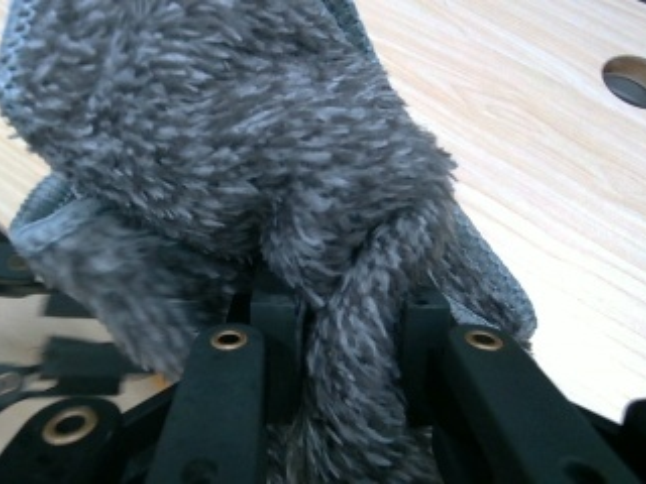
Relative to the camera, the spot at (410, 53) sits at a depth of 31 cm.
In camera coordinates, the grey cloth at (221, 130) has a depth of 7 cm.
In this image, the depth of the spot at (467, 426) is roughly 6 cm.
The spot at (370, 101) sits 8 cm from the camera.
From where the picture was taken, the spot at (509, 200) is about 26 cm away.
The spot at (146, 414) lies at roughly 6 cm from the camera.
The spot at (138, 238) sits 8 cm from the camera.
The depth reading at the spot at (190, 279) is 9 cm.
